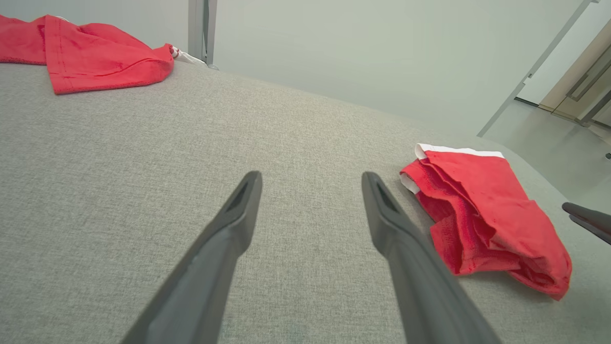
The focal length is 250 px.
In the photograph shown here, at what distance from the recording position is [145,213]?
0.601 feet

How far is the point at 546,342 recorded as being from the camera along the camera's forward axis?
0.218 meters

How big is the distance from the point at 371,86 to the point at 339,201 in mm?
594

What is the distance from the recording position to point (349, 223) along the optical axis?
23.1 cm

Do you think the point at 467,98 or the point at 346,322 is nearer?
the point at 346,322

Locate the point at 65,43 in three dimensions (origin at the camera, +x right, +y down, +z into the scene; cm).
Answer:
(-32.0, -17.2, 30.6)

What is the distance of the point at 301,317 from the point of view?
173 mm

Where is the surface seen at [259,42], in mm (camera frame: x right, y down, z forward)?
(-123, -347, 648)

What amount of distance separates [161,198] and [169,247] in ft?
0.141

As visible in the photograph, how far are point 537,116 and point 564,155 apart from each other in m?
0.831

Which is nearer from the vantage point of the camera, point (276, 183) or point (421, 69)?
point (276, 183)

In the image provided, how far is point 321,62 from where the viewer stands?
0.689 metres

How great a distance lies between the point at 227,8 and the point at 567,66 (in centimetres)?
373.2

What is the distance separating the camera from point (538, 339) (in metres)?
0.217

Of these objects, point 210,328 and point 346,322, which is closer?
point 210,328

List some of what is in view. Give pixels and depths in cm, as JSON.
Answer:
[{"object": "pale wall", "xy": [360, 41], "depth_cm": 65.7}, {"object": "grey metal post", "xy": [198, 25], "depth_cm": 61.3}]

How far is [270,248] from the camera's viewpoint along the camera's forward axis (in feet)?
0.639

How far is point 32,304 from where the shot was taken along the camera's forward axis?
133 mm
